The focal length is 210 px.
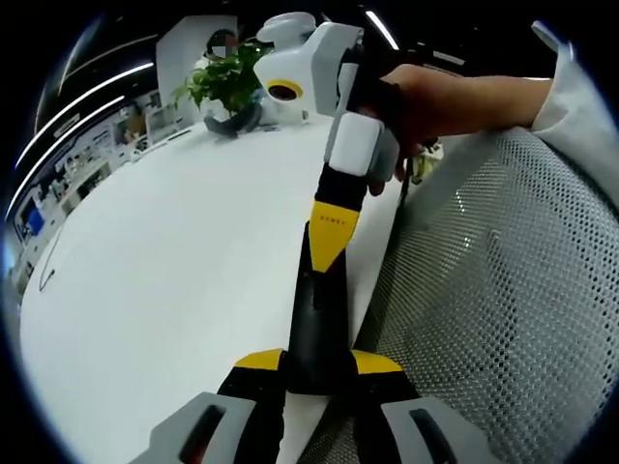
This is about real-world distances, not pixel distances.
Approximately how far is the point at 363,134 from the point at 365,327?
12.7 cm

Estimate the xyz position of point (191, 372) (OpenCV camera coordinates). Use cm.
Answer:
(-9.4, 9.4, 10.7)

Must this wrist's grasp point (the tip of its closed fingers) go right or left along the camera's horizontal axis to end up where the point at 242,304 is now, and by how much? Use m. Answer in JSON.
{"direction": "left", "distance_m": 0.059}

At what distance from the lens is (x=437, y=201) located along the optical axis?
165 mm

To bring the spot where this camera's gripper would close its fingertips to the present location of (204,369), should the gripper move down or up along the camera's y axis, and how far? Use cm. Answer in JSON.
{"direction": "down", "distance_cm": 4.0}

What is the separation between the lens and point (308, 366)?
0.09m

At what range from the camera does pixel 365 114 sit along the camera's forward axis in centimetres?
8.3

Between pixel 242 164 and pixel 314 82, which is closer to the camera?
pixel 314 82

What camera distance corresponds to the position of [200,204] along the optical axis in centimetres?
25.3

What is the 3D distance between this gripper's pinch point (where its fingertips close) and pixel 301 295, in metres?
0.02

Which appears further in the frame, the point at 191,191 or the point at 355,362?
the point at 191,191

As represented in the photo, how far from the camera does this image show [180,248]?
0.637 ft

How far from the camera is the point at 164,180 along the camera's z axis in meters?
0.33

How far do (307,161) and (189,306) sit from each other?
28.3 centimetres

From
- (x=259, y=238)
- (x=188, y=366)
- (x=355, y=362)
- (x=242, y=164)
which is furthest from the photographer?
(x=242, y=164)

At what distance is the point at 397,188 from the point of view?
269mm

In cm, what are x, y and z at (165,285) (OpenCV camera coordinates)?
(-15.3, 4.0, 16.0)

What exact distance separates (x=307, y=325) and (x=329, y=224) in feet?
0.19

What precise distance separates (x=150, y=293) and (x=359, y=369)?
0.669ft

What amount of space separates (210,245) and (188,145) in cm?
53.6

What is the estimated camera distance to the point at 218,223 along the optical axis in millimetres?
221

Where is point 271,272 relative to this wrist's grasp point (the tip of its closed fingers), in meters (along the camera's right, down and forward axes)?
(-0.039, -0.027, 0.049)

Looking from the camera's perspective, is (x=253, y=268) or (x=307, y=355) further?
(x=253, y=268)

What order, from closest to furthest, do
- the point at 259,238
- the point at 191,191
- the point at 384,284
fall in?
the point at 384,284
the point at 259,238
the point at 191,191

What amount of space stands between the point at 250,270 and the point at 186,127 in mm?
2854

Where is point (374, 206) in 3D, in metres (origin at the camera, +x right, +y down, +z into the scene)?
(0.067, -0.047, 0.237)

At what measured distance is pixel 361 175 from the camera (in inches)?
3.65
